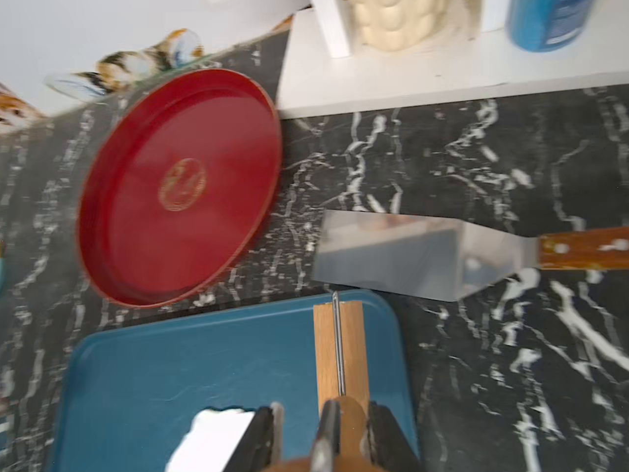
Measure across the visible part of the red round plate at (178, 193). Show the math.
Physical size ≈ 30.1 cm
Edges: (107, 295), (252, 81)
Size in pixels = √((252 − 107)² + (295 − 81)²) = 258 px
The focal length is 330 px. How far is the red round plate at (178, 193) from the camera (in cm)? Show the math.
Distance = focal length × physical size ÷ size in pixels = 330 × 30.1 ÷ 258 = 38.5 cm
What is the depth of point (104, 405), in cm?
35.8
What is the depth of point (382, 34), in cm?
35.4
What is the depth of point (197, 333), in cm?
35.0
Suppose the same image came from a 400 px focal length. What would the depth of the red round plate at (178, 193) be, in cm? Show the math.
Distance = focal length × physical size ÷ size in pixels = 400 × 30.1 ÷ 258 = 46.7 cm
